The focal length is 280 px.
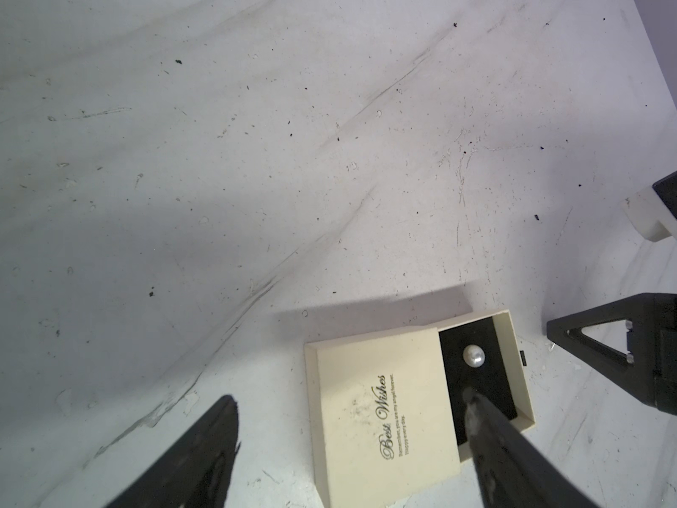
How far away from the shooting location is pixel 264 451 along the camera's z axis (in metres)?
0.170

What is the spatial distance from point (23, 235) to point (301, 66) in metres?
0.199

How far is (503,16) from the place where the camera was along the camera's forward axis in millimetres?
318

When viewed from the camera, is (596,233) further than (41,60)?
Yes

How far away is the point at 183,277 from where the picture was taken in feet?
0.578

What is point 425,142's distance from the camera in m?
0.247

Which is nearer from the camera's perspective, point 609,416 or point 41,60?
point 41,60

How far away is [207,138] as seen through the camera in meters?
0.196

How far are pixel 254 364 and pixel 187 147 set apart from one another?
0.136 meters

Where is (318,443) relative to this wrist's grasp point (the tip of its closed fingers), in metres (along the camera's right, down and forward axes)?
(-0.017, 0.049, 0.064)

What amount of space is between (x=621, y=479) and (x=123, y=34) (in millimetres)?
510

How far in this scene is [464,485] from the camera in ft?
0.654

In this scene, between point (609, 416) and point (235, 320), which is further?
point (609, 416)

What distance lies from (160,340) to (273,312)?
6.2 centimetres

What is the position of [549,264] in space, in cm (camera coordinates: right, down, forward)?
(20.5, 0.9, 26.3)

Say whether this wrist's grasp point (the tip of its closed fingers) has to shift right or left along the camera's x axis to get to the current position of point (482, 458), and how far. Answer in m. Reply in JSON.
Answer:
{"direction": "right", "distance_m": 0.036}

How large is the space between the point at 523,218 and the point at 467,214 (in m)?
0.067

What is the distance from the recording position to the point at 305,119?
0.219 meters

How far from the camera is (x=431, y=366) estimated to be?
0.561 feet

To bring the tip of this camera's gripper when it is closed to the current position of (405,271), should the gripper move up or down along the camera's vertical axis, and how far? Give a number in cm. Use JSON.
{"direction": "up", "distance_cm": 3.7}

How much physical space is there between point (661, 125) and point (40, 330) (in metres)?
0.695

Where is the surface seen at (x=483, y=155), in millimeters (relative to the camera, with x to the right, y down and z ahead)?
(141, -89, 265)

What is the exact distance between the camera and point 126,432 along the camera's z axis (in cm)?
15.6

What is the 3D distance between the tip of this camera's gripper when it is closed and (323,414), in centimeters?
6.3

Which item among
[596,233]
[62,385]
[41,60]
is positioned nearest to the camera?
[62,385]

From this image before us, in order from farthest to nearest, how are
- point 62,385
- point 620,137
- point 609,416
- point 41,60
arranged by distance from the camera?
point 620,137
point 609,416
point 41,60
point 62,385

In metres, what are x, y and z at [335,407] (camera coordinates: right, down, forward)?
(-0.001, 0.076, 0.152)
